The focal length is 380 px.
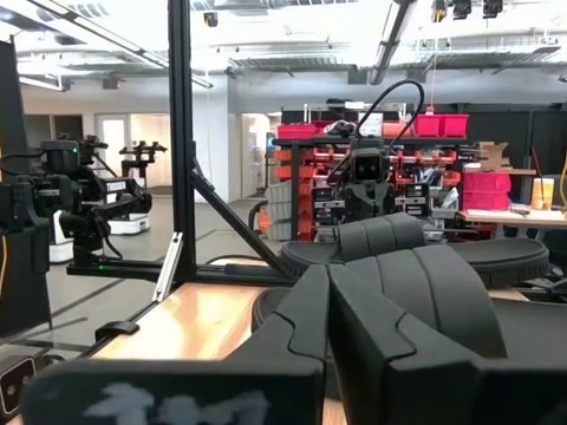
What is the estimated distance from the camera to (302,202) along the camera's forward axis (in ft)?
8.197

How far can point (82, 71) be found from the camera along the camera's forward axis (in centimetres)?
466.5

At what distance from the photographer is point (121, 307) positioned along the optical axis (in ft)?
8.149

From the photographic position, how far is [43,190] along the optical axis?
0.711m

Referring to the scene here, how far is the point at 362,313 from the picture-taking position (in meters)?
0.072

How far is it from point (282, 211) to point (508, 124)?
2516 millimetres

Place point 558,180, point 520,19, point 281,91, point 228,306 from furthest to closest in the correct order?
point 281,91 → point 520,19 → point 558,180 → point 228,306

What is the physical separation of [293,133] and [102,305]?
1.705 m

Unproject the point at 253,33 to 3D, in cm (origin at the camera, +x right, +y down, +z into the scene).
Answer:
(-33.7, -199.6, 421.2)

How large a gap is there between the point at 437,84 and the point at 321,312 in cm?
483.0

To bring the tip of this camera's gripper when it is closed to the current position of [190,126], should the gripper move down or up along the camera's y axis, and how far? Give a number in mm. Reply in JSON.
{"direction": "up", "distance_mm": 185}

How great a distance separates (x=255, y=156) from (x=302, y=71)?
1218 millimetres

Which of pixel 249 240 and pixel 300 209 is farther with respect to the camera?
pixel 300 209

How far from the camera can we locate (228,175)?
4.963m

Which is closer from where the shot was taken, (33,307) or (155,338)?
(155,338)

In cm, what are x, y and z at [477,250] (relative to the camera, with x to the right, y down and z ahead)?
(18.2, 3.6, 35.1)

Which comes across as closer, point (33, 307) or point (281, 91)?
point (33, 307)

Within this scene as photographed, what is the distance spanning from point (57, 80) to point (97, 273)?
16.216 feet

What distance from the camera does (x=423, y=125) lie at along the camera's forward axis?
2.046m

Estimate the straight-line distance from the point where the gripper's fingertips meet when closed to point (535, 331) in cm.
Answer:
16.8

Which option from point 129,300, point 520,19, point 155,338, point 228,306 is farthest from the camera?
point 520,19

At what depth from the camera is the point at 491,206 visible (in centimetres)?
211.6

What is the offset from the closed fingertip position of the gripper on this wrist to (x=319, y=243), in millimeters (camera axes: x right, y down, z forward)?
(26, 14, 287)

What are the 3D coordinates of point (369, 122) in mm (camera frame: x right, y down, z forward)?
(486, -513, 2145)

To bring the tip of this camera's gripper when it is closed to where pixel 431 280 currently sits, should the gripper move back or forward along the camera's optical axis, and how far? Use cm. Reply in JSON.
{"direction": "forward", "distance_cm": 8.2}

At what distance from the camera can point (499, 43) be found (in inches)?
154.44

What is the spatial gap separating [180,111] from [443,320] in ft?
2.140
